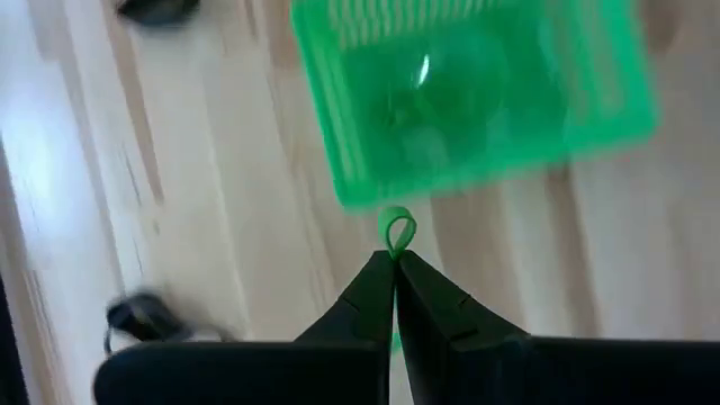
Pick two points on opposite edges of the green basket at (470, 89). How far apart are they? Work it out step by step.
Actual span ≈ 15.1 cm
Edges: (316, 107), (640, 39)
Span in the image = sqrt((640 - 316)^2 + (107 - 39)^2) = 331 px
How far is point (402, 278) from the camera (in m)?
0.087
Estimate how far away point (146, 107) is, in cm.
25.1
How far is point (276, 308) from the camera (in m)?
0.246
